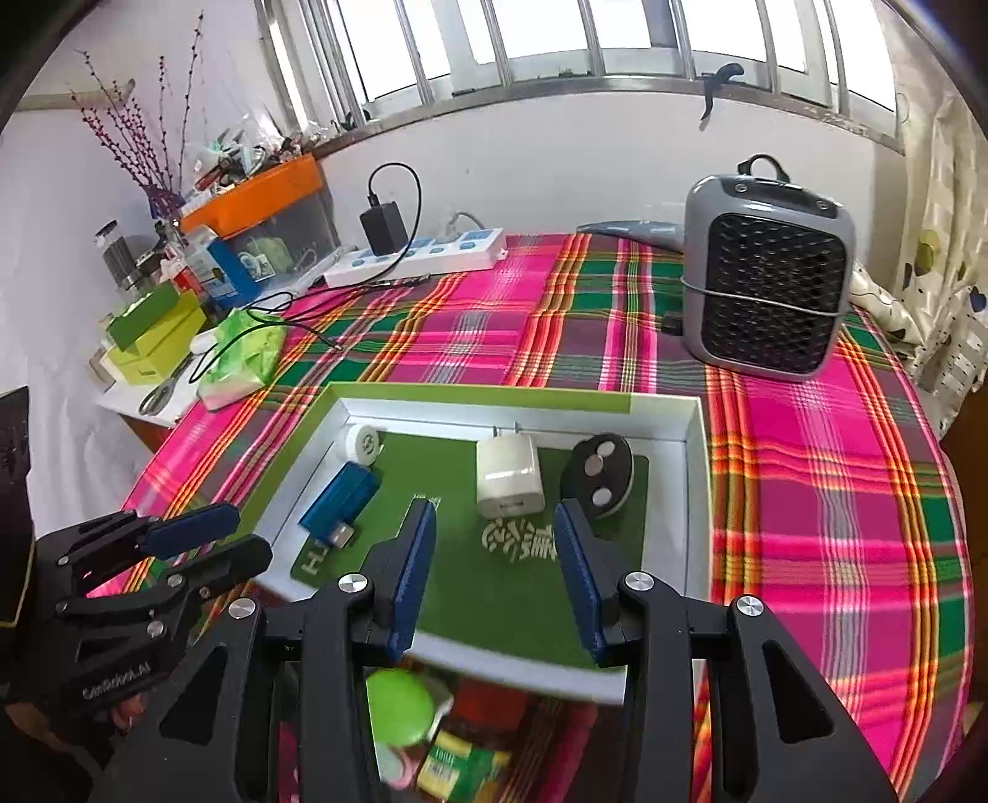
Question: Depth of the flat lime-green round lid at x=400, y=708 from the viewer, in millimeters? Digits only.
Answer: 109

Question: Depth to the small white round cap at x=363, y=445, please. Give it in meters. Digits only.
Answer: 0.226

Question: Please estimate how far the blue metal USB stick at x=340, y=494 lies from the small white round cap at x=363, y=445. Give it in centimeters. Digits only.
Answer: 3.5

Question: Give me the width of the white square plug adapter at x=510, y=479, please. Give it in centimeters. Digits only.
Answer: 3.2

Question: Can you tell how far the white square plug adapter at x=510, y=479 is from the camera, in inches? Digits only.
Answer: 7.2

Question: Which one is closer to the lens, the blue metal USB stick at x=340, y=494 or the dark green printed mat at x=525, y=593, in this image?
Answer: dark green printed mat

